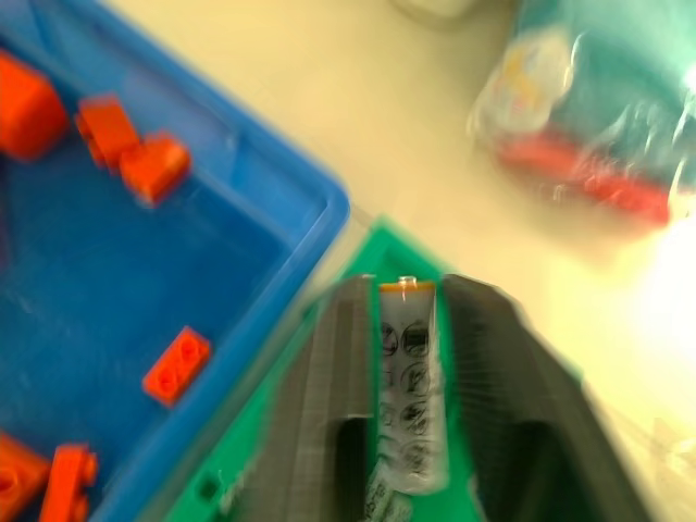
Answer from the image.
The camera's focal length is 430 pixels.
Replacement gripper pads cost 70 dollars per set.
**Question:** Give me the range from the camera to point (508, 374). (Unit: cm)
**Answer:** It's roughly 6.5 centimetres from the lens.

**Question:** How long would a straight line from the silver-grey battery at (410, 392) to point (57, 401) be (cm)?
**Answer:** Around 16.6 centimetres.

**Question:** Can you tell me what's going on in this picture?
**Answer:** A dark gripper holds a silver-grey battery over something green, beside a blue tray with red-orange toy bricks and a clear plastic bag with teal and red contents.

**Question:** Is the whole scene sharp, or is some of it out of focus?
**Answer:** Much of it is blurry

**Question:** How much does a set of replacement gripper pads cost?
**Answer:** 70 dollars

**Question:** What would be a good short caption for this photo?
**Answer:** Gripper at work beside a blue tray

**Question:** Looking at this photo, what's the depth of the silver-grey battery at (410, 392) (cm)?
**Answer:** It's roughly 10.2 centimetres from the lens.

